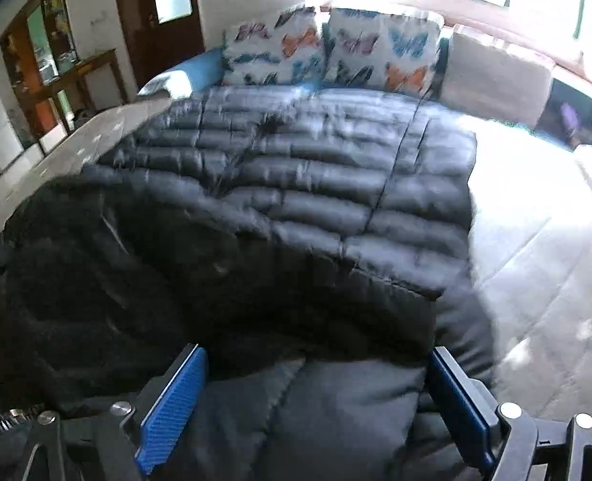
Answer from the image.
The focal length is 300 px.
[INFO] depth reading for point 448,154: 257 mm
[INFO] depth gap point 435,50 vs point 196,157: 1078 mm
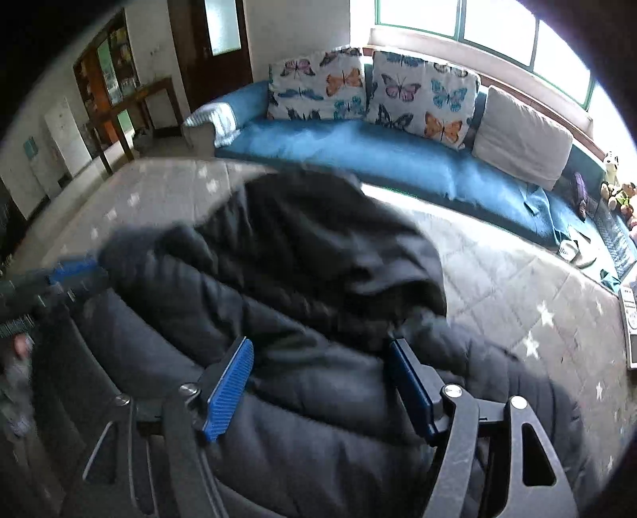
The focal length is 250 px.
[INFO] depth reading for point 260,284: 148 mm
